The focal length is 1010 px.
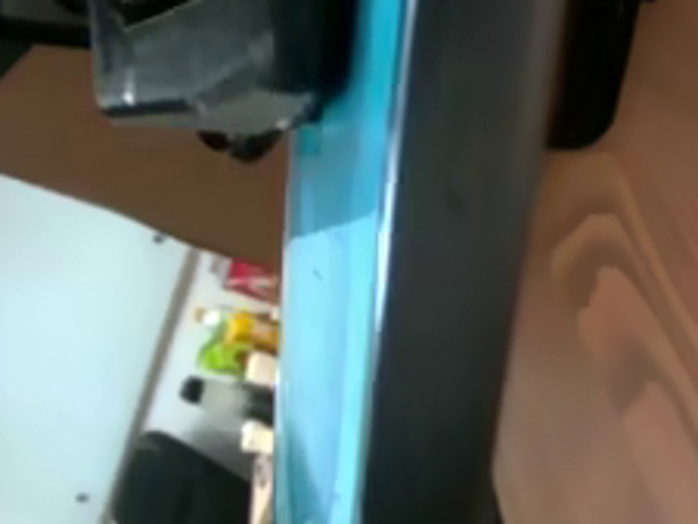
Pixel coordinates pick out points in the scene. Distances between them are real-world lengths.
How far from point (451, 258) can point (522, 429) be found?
0.694 meters

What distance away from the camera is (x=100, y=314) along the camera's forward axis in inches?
111.22

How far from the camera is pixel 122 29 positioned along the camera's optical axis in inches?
4.72

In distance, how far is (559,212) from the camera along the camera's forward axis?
0.784 m

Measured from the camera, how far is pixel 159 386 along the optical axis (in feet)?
9.249

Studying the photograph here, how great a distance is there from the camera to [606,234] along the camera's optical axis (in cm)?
68.6

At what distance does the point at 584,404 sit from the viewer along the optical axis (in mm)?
634

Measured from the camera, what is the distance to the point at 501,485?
73.2 centimetres

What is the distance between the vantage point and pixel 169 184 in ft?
2.749

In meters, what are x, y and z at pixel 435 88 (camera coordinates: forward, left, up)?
(0.049, -0.004, 0.008)

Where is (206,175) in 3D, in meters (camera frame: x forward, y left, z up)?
(0.830, 0.110, 0.068)

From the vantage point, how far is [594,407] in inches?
24.29

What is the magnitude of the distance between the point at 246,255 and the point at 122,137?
0.135 meters

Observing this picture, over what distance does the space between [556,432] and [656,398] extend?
0.409 feet

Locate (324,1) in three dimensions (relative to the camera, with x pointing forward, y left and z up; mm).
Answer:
(64, 1, 16)
